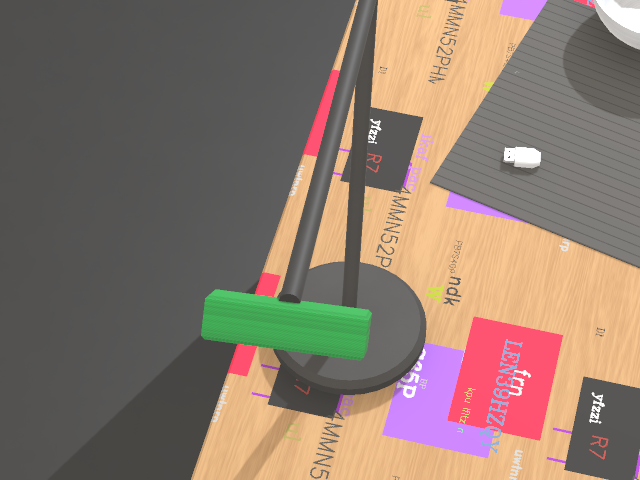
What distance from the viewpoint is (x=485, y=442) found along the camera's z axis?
58.58 inches

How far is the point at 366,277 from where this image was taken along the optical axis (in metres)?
1.56

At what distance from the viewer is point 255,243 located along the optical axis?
2449mm

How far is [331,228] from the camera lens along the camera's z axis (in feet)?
5.30

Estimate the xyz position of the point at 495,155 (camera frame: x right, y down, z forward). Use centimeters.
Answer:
(15.0, -7.2, 166.4)

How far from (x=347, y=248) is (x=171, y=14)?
127.3 centimetres

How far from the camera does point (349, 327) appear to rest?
105.6 centimetres

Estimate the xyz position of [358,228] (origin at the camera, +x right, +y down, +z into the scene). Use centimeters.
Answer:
(2.9, -0.9, 146.9)

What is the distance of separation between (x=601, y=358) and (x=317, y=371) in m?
0.23

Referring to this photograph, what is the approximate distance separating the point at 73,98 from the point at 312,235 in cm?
153.3

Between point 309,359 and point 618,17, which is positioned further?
point 618,17

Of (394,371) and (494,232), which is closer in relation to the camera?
(394,371)

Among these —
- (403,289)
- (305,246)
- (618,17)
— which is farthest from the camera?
(618,17)

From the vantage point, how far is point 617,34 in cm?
171.1

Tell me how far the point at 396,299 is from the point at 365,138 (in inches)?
7.27

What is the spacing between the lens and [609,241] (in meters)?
1.61

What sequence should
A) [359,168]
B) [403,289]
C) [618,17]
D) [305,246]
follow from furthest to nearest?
[618,17]
[403,289]
[359,168]
[305,246]

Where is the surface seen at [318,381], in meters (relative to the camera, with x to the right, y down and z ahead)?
(-0.001, 0.109, 1.504)

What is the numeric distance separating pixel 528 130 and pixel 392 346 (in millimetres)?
270

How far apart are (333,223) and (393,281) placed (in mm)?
89

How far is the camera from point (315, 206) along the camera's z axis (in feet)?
3.71

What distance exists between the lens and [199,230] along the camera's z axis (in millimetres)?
2461

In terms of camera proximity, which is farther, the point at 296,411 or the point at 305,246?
the point at 296,411
